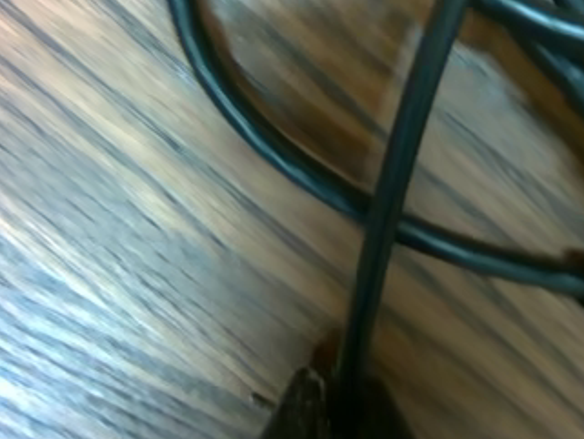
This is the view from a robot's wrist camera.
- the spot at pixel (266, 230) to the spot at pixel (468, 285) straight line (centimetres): 3.4
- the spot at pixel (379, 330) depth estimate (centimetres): 9.9
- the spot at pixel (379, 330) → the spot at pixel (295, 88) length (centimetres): 4.2
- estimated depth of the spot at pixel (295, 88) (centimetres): 9.0
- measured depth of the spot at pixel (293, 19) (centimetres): 8.8
